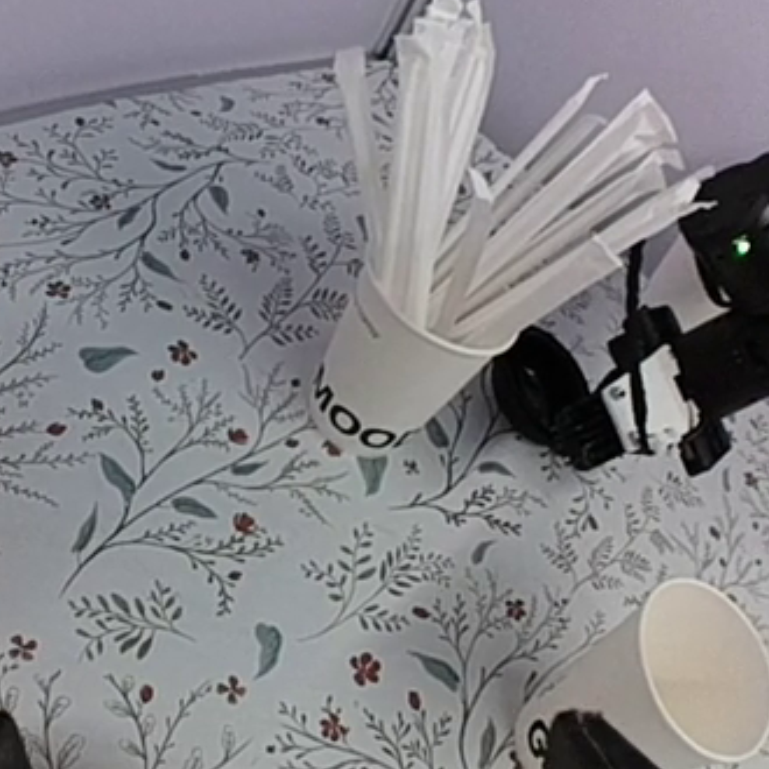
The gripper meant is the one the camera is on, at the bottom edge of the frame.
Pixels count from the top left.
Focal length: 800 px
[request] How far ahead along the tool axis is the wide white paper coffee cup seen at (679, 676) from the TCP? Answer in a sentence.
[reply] In the pointing direction, the distance still to close between the jaws and the wide white paper coffee cup seen at (679, 676) is 17 cm.
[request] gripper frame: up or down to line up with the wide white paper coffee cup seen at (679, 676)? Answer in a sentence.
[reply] To aim directly at the wide white paper coffee cup seen at (679, 676), the end effector must shift, in its own frame, down.
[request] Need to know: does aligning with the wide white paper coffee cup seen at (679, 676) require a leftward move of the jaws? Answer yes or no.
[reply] no
